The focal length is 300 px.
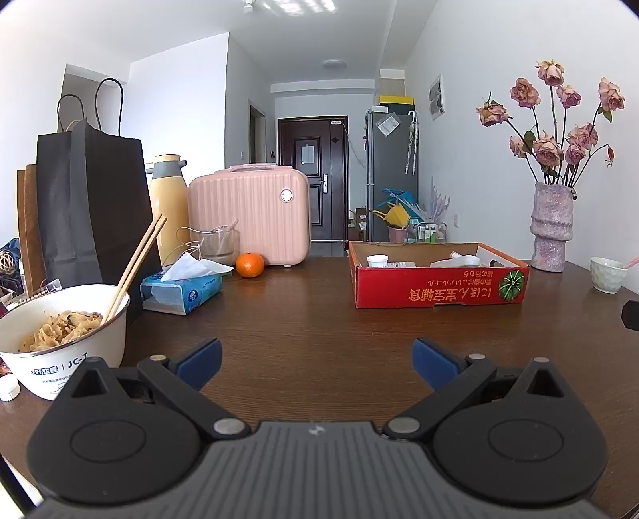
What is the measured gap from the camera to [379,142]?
118.27 inches

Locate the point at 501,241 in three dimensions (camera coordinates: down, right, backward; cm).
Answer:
(-12.7, 94.0, -132.8)

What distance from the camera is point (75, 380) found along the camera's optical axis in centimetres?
6.3

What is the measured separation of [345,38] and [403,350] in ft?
11.60

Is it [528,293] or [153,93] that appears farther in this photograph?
[153,93]

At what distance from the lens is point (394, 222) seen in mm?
2791

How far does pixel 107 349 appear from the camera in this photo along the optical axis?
0.24 metres

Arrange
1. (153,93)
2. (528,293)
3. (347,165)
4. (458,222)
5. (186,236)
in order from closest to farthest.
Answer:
(528,293), (186,236), (458,222), (153,93), (347,165)

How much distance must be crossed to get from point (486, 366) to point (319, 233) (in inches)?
197.59

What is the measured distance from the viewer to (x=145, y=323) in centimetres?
41.6

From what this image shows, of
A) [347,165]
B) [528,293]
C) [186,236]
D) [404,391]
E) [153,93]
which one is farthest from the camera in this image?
[347,165]

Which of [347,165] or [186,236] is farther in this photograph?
[347,165]

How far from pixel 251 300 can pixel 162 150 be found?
2979 millimetres

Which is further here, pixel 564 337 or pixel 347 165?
pixel 347 165

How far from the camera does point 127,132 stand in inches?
105.54

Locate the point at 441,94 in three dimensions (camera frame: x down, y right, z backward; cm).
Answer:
(-139.8, 100.1, -198.2)

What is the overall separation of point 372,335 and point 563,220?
2.116 feet

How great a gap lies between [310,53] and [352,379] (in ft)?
12.99

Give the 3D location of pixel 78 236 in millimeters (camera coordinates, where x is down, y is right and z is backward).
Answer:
(-42, -343, -326)

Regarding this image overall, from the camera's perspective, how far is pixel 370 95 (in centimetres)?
428.7

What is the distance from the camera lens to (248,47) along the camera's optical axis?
277.5cm

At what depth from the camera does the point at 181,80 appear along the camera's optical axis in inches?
98.64

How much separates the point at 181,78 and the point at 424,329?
133.48 inches
